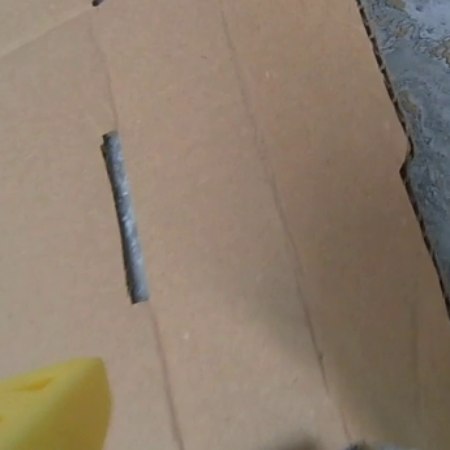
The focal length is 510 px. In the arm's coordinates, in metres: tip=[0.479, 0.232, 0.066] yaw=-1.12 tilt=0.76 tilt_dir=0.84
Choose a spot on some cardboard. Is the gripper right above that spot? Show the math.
Cardboard: at (291, 337)
Going straight down, the gripper lands at: (342, 357)
Offset right in the image: about -0.014 m
Offset up in the image: about 0.005 m
Image right, in the arm's axes = (cos(yaw), sin(yaw)) = (cos(-1.12), sin(-1.12)) = (0.436, -0.900)
Image up, in the arm's axes = (-sin(yaw), cos(yaw)) = (0.900, 0.436)
Move = offset right * image right + offset up * image up = -0.014 * (0.436, -0.900) + 0.005 * (0.900, 0.436) = (-0.002, 0.015) m
New position = tip + move = (0.479, 0.232) + (-0.002, 0.015) = (0.477, 0.247) m
Distance to move = sqrt((-0.002)^2 + 0.015^2) = 0.015 m
Lined up (within 0.02 m)? 0.015 < 0.02, so yes
